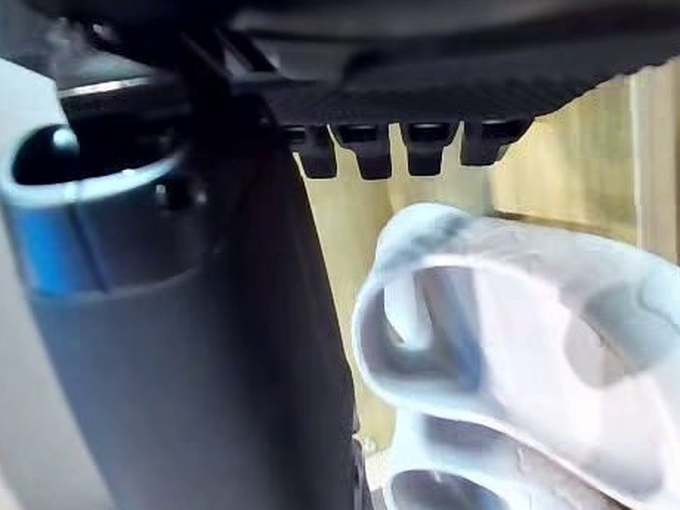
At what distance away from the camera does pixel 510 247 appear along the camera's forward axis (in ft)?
0.439

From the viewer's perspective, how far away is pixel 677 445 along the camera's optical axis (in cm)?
10.4

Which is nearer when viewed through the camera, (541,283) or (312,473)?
(312,473)

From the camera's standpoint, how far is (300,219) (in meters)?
0.072

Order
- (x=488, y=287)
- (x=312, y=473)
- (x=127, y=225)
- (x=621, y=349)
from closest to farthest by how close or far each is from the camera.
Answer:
(x=127, y=225)
(x=312, y=473)
(x=621, y=349)
(x=488, y=287)

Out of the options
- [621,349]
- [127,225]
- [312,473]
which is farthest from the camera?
[621,349]

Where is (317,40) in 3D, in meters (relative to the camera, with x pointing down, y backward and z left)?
(-0.024, -0.049, 0.002)

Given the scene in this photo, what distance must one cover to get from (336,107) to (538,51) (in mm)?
28

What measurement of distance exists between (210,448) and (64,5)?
58mm

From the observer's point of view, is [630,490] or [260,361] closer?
[260,361]

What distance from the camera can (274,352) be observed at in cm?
6.4

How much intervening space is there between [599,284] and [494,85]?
0.268ft

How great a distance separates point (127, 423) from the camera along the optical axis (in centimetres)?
6.6

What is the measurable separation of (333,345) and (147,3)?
5.8cm

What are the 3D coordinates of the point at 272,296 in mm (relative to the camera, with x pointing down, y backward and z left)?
(6, -62, 9)

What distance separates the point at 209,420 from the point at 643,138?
12.1 cm

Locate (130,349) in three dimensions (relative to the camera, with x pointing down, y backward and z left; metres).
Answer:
(0.012, -0.059, 0.026)

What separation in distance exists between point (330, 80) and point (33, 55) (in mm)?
37

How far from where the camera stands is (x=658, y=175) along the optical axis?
11.2 centimetres

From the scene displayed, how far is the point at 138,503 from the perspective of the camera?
77 millimetres

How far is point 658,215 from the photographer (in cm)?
11.6

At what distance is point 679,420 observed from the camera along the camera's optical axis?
0.103m
